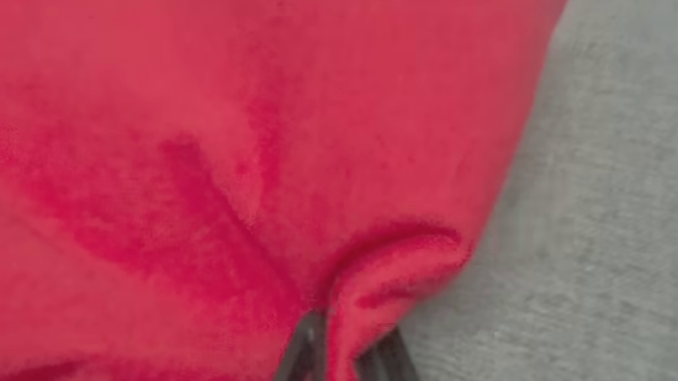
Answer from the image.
[INFO] the garment near column 102, row 186 depth: 11 centimetres.
[INFO] depth at the spot at pixel column 416, row 116: 10 centimetres.
[INFO] lens-to-spot at pixel column 284, row 159 distance: 11 centimetres.
[INFO] distant one of the spot at pixel column 385, row 348, the spot at pixel column 287, row 96: The spot at pixel column 287, row 96.
[INFO] the spot at pixel column 504, row 189 distance from viewpoint: 11 centimetres.
[INFO] camera depth of the spot at pixel column 506, row 100: 10 centimetres.
[INFO] the spot at pixel column 123, row 377 distance from viewpoint: 9 centimetres.
[INFO] the spot at pixel column 506, row 100 to the garment near column 102, row 186 straight line: 7 centimetres.
